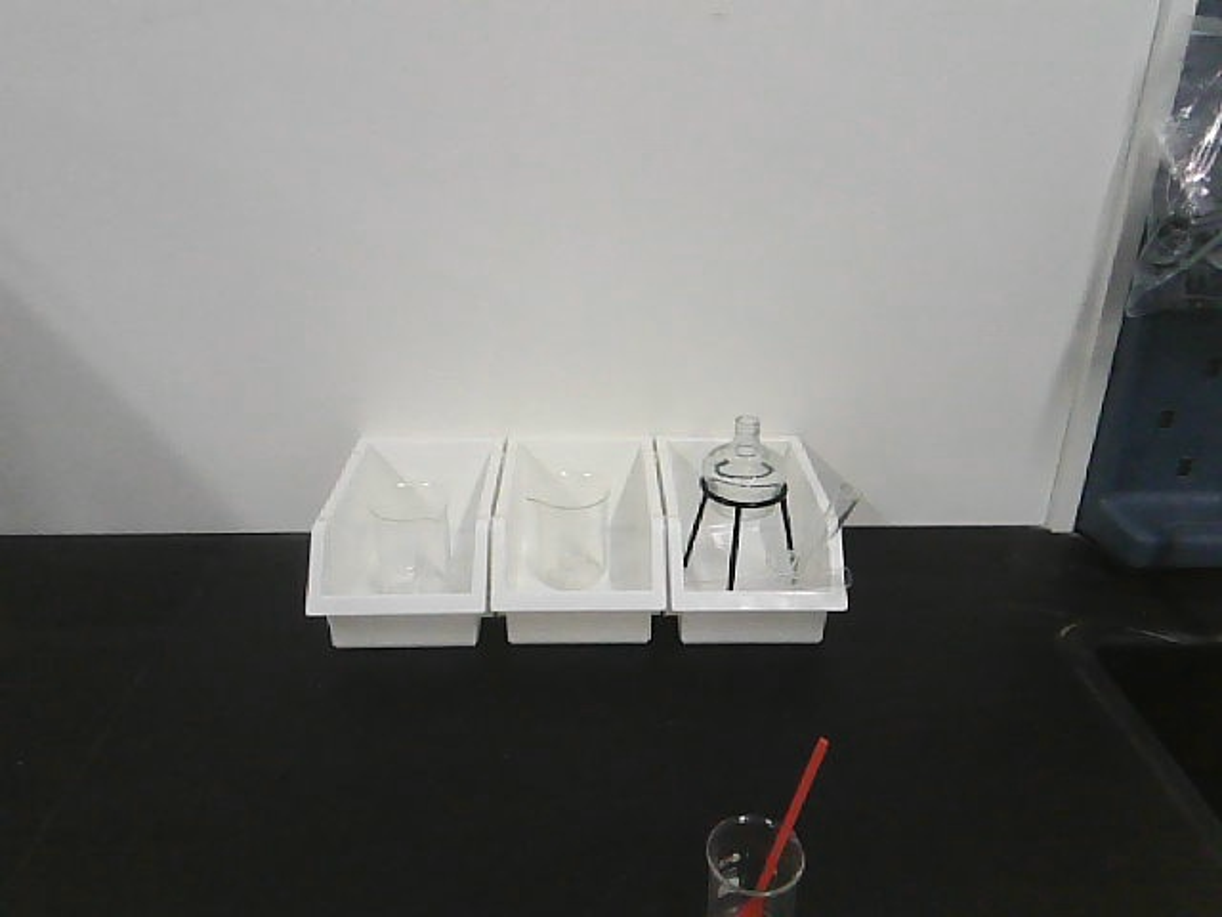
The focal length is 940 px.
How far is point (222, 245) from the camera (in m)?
0.922
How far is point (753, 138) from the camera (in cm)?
88.3
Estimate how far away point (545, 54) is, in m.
0.855
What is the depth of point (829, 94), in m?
0.874
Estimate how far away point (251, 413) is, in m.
0.992
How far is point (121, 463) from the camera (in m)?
1.011
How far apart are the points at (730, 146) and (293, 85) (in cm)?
40.8
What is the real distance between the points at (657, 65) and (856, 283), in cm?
28.6
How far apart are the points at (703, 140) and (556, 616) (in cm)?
46.3
